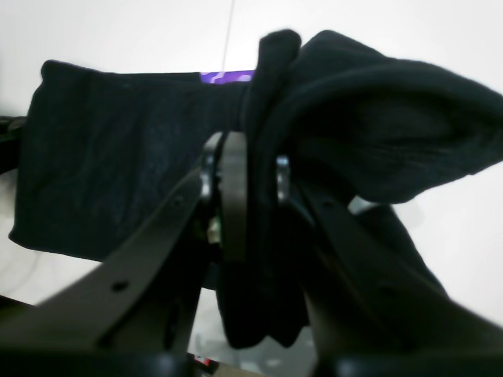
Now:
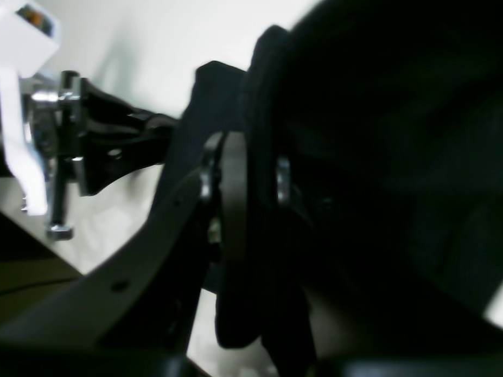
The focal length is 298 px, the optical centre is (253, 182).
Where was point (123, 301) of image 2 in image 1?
on the gripper
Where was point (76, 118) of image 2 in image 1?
out of view
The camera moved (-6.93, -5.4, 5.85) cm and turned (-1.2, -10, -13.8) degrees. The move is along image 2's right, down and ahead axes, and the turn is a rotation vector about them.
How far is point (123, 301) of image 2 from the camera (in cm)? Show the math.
In image 1: it moves with the camera, so can't triangulate
Depth ~ 5.3 cm
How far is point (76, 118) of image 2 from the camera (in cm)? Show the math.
In image 1: out of view, so can't triangulate
Depth ~ 22.1 cm
